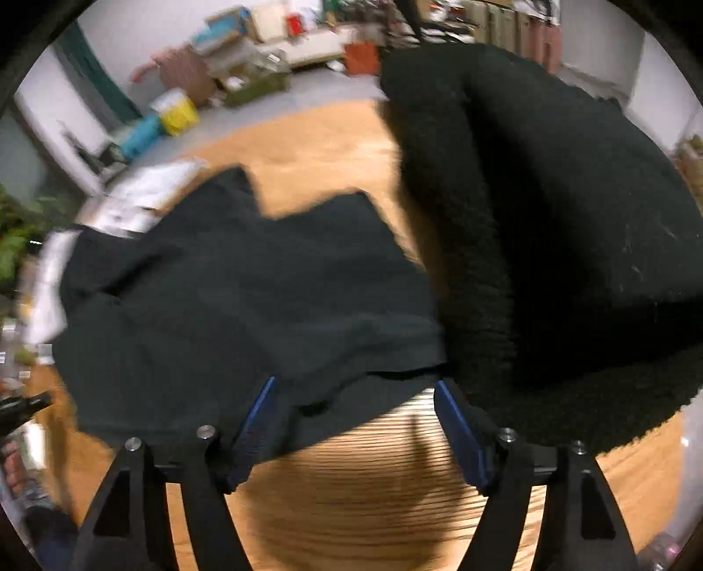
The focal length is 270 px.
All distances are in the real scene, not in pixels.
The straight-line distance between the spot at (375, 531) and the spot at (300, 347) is 0.15 m.
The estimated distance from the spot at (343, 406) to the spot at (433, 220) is 0.17 m.
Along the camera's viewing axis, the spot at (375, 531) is 0.14 m out.
